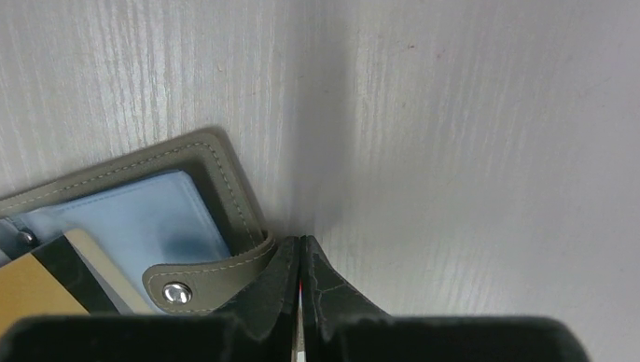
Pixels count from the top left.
Please tell me the depth of the spot at pixel column 536, row 140 as seen from the camera.
(A) 92mm
(B) 61mm
(C) 211mm
(D) 139mm

(D) 139mm

What's the range from the camera to the spot at pixel column 428, row 155?
(A) 138mm
(B) 222mm

(A) 138mm

What distance separates the spot at pixel column 517, row 238 from the spot at pixel column 428, row 155?
(A) 76mm
(B) 53mm
(C) 109mm
(D) 37mm

(B) 53mm

Estimate the camera's range to the spot at pixel column 138, row 267.
(A) 60mm
(B) 92mm
(C) 142mm

(C) 142mm

How far away from the viewer does the spot at pixel column 25, row 276 sit?
(A) 283mm
(B) 131mm
(C) 60mm

(B) 131mm

